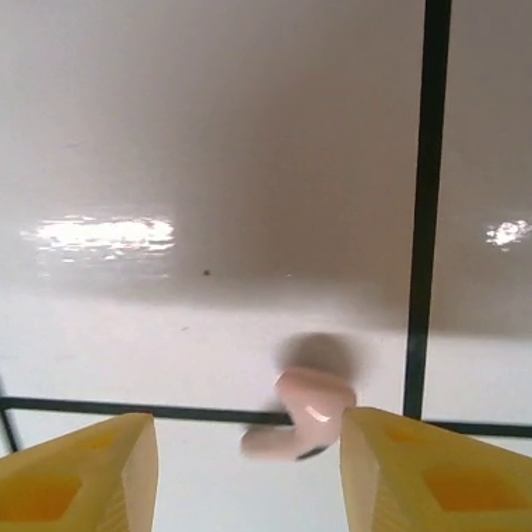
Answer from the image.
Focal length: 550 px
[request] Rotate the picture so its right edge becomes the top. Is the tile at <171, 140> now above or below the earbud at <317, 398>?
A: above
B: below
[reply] B
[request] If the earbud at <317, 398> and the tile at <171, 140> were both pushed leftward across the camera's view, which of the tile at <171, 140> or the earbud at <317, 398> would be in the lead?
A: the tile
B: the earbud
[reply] A
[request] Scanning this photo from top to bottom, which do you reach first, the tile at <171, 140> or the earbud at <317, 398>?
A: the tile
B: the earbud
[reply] A
